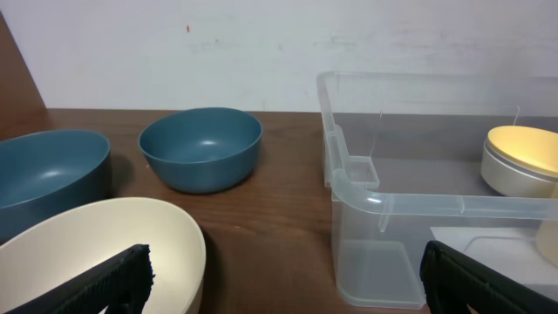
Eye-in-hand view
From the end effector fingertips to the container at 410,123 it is 37.4 centimeters.
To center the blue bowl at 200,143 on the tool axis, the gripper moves 13.3 centimeters to the left and 11.3 centimeters down.
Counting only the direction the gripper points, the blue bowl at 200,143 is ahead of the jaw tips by 36.0 centimeters.
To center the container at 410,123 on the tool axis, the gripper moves 18.7 centimeters to the right and 6.3 centimeters down.
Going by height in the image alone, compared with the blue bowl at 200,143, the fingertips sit lower.
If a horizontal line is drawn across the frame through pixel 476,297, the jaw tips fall above it.
